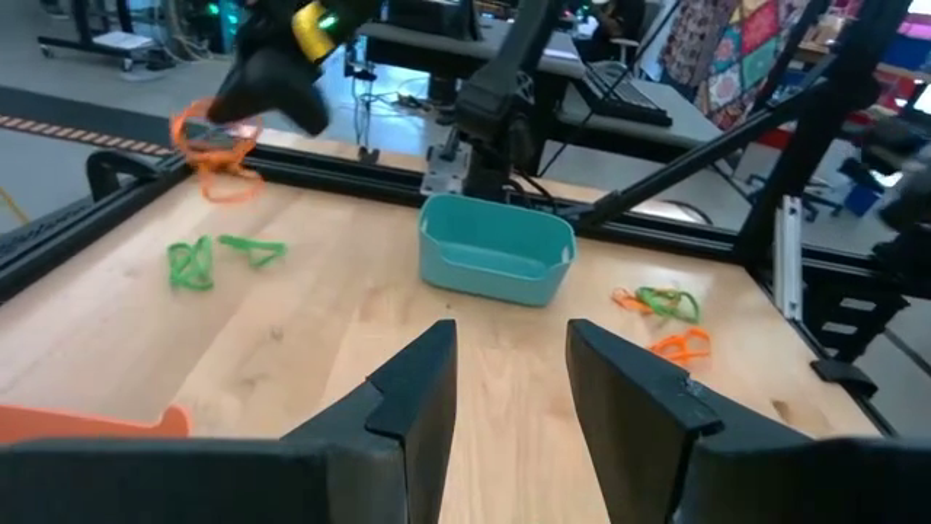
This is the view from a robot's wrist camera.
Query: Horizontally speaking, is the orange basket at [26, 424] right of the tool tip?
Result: No
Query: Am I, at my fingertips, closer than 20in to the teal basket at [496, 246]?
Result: Yes
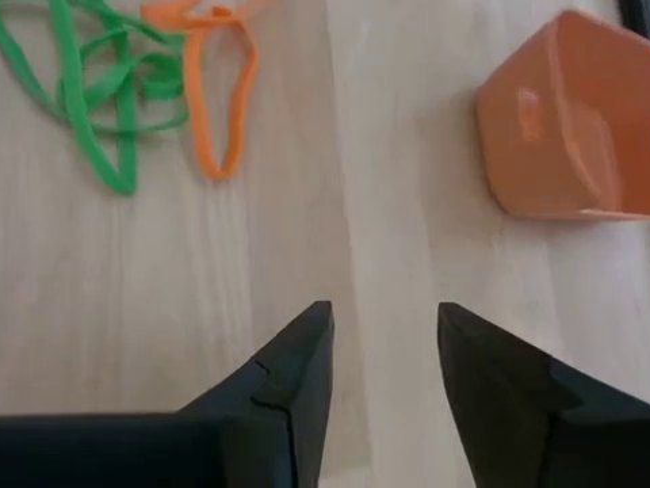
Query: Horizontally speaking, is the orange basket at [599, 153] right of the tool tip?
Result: Yes
